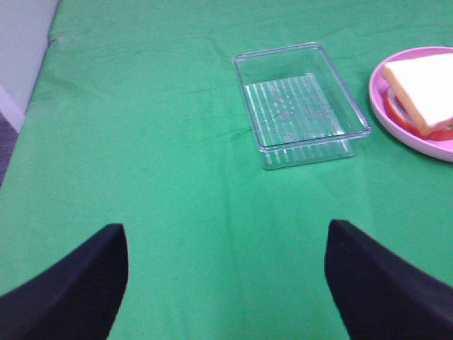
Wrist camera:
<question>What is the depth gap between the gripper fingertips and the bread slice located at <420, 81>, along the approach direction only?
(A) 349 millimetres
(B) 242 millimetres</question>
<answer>A</answer>
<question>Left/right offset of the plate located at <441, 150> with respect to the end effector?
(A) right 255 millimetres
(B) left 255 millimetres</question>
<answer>A</answer>
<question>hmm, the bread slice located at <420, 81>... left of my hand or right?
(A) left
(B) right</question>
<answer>B</answer>
